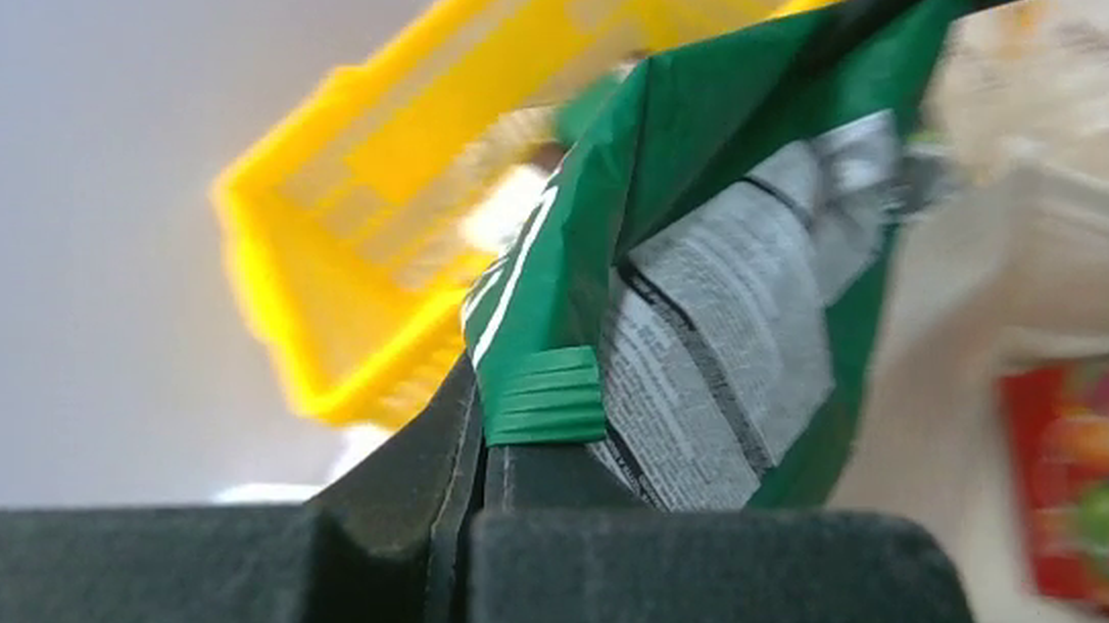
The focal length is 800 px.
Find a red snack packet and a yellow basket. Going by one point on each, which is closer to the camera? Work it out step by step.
Red snack packet: at (1095, 427), depth ≈ 45.3 cm
Yellow basket: at (352, 264), depth ≈ 74.8 cm
Depths: 45.3 < 74.8
Closer: red snack packet
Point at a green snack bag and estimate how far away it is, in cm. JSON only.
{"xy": [687, 225], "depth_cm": 18.3}
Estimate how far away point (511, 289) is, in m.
0.13
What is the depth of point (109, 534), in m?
0.03
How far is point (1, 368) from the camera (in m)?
0.54
